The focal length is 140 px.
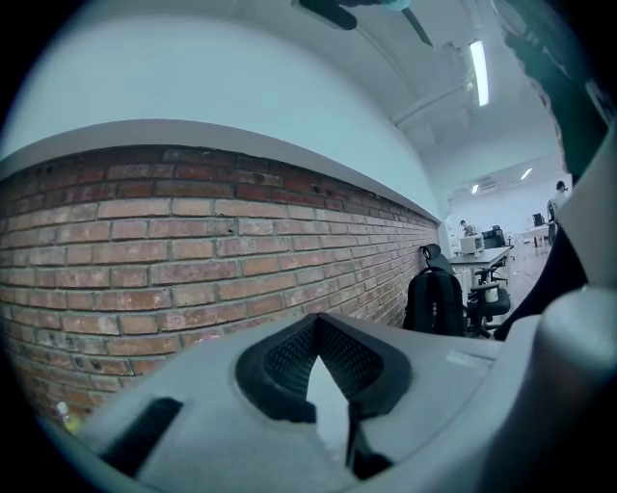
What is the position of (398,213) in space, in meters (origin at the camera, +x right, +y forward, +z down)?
(0.748, 1.127, -0.273)

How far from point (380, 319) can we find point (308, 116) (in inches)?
41.34

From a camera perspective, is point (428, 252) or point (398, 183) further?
point (428, 252)

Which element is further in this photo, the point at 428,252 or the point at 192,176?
the point at 428,252

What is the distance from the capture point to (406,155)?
139.9 centimetres

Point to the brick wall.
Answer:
(194,242)

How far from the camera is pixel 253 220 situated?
0.424 metres

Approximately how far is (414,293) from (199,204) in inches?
41.96

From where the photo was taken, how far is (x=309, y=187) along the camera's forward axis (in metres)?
0.583

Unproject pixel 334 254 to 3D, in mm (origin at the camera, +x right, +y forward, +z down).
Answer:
(93, 596, 41)

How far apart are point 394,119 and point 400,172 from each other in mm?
1303

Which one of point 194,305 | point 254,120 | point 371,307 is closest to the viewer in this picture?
point 194,305

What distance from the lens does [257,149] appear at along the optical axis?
1.265ft

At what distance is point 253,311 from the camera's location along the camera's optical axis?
0.377m

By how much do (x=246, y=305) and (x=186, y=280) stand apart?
0.172 m

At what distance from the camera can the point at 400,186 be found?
92.5cm

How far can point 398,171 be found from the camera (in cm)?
99.1

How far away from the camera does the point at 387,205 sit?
3.313ft
